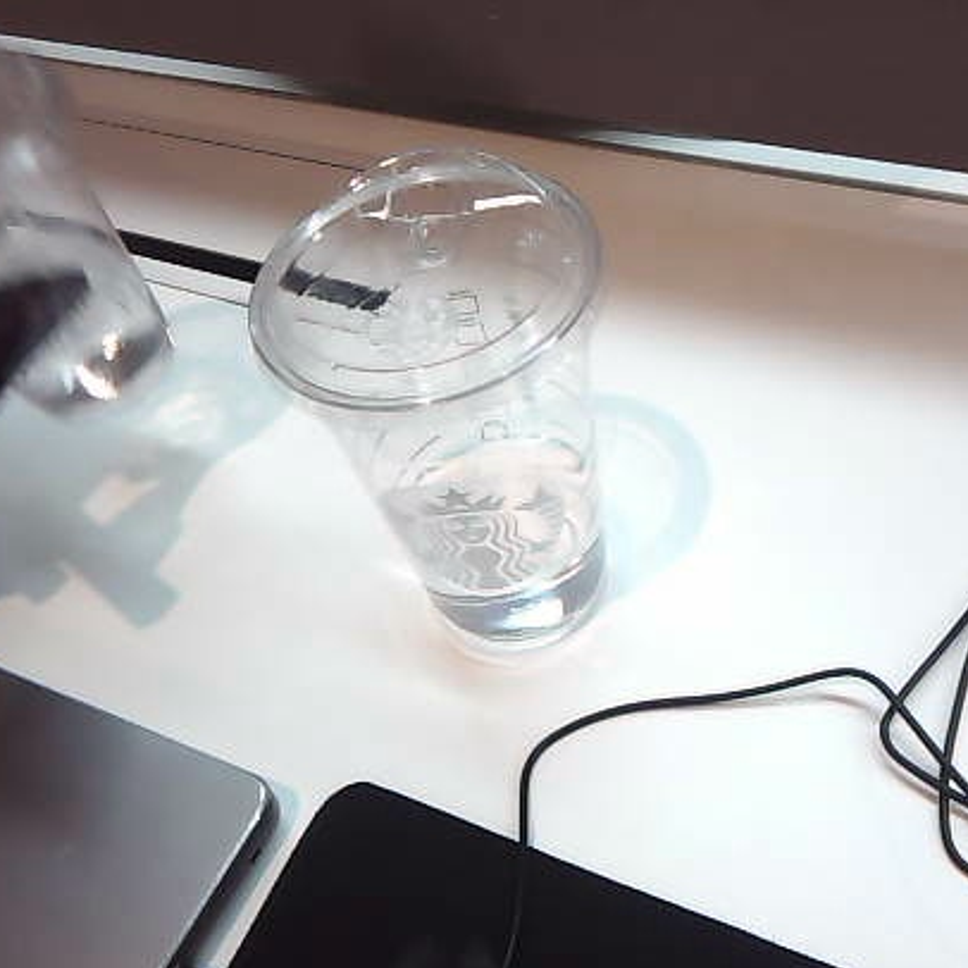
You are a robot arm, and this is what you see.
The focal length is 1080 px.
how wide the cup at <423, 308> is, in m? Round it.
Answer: approximately 0.08 m
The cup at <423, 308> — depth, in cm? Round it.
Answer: approximately 29 cm
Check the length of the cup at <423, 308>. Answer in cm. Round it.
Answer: approximately 14 cm
